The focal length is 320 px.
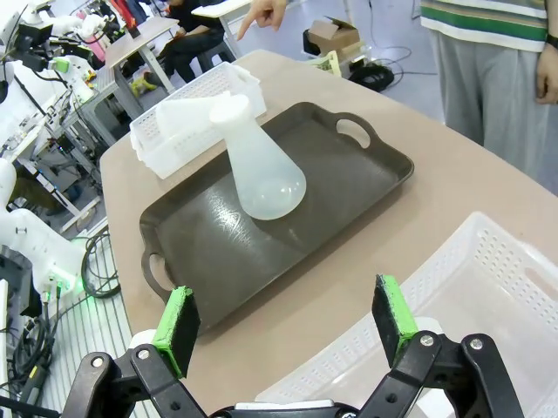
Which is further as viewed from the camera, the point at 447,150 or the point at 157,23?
the point at 157,23

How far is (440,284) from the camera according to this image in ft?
1.039

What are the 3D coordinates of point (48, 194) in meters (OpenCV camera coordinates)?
(-2.060, -0.203, 2.280)

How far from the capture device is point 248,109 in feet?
1.132

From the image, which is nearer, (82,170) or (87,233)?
(87,233)

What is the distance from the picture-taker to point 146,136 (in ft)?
2.373

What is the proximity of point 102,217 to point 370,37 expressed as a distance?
2.821 meters

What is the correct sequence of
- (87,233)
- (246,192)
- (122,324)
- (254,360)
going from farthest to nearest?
(87,233)
(122,324)
(246,192)
(254,360)

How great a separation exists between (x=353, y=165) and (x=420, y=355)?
0.415 metres

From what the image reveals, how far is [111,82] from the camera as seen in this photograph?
1.950 meters

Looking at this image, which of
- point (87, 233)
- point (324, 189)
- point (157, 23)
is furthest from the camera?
point (157, 23)

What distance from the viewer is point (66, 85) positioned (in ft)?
5.926

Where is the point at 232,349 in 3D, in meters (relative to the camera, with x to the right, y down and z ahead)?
(-0.058, 0.163, 0.363)

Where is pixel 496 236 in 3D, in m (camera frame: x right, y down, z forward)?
(0.217, 0.019, 0.264)

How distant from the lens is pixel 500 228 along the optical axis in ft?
0.850

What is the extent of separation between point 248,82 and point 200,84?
159 millimetres

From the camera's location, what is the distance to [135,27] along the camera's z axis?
2.155m

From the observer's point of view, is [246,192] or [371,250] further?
[246,192]

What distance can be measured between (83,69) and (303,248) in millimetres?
3058

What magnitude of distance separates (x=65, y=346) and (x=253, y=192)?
2.201 feet

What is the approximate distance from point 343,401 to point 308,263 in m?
0.179

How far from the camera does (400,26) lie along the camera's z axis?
2.524 metres

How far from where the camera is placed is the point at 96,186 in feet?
8.441
